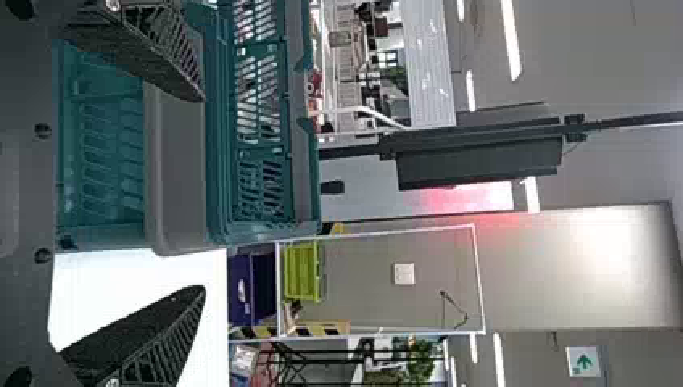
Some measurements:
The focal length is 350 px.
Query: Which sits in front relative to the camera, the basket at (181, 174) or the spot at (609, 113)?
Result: The basket at (181, 174)
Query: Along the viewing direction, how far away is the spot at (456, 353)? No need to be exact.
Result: Approximately 3.6 meters
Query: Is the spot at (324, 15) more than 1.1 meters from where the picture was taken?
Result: Yes
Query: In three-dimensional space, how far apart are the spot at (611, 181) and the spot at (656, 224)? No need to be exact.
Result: Approximately 0.6 meters
